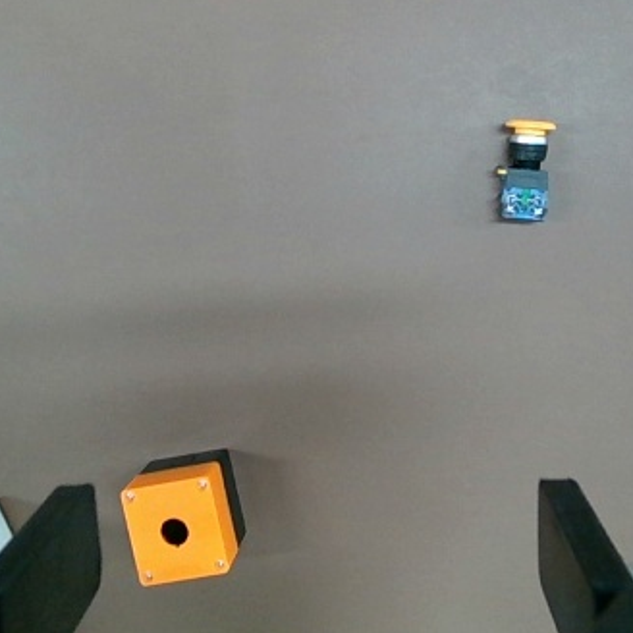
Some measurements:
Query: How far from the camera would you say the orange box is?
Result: Roughly 56.7 centimeters
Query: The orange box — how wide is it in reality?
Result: Roughly 8.7 centimeters
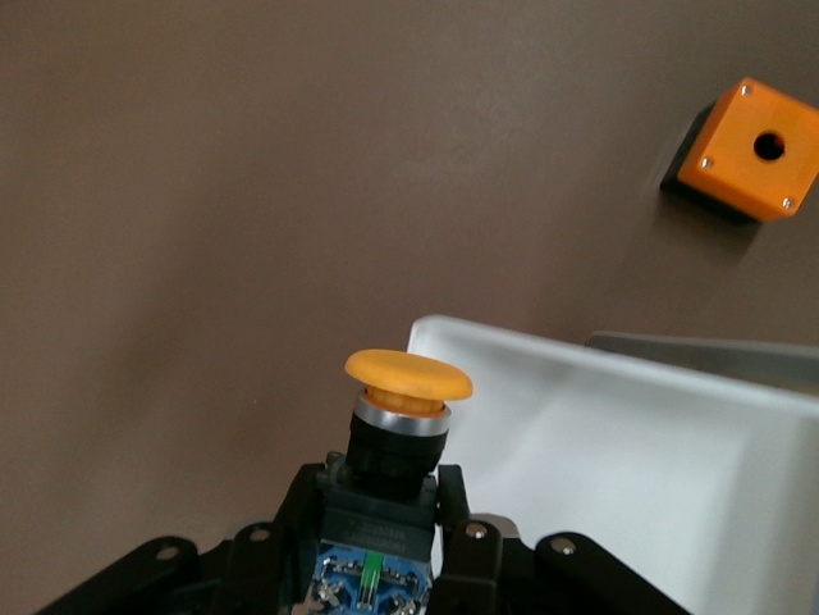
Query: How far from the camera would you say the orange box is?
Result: Roughly 34.9 centimeters
